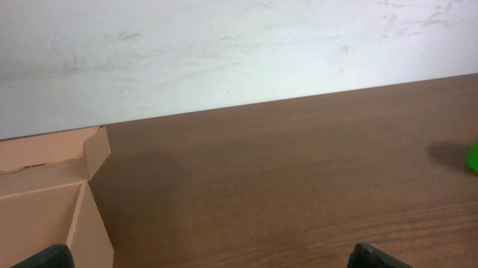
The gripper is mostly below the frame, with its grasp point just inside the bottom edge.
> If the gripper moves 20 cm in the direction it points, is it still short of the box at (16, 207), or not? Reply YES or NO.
NO
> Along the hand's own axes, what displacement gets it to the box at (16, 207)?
left 7.1 in, down 3.2 in, forward 5.4 in
